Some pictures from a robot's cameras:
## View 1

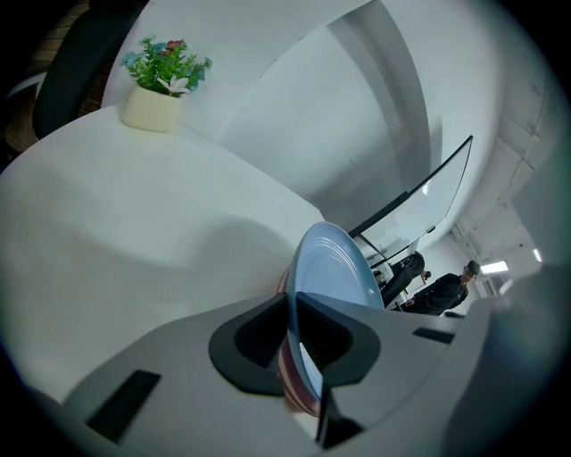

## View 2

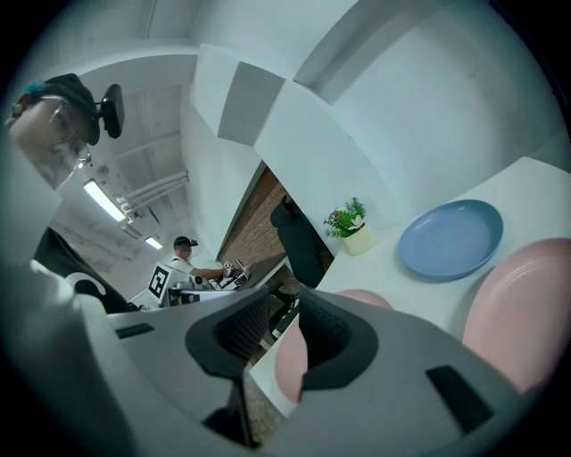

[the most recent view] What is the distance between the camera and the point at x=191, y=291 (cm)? 18.6
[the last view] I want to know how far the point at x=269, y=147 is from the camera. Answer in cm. 64.5
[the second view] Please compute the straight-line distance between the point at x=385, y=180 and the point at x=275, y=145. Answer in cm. 51.8
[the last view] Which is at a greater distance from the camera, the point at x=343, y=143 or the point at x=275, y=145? point at x=275, y=145
